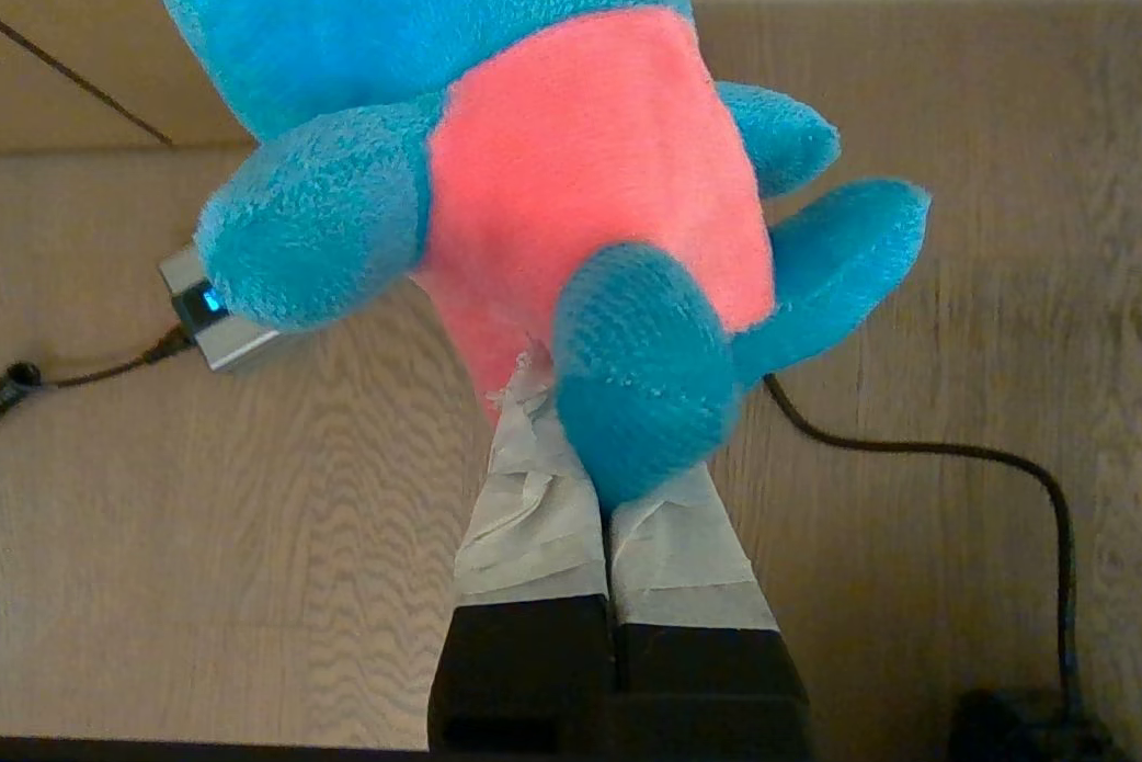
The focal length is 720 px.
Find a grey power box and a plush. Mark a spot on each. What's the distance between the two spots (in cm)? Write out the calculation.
Grey power box: pixel (233, 339), depth ≈ 56.4 cm
Plush: pixel (511, 155), depth ≈ 12.5 cm
Offset across the image ≈ 22.1 cm
Depth offset = 56.4 - 12.5 = 43.9 cm
Straight-line distance = sqrt(offset across the image^2 + depth offset^2) = sqrt(22.1^2 + 43.9^2) = 49.1 cm
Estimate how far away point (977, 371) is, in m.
0.587
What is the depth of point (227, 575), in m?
0.616
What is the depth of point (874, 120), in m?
0.596
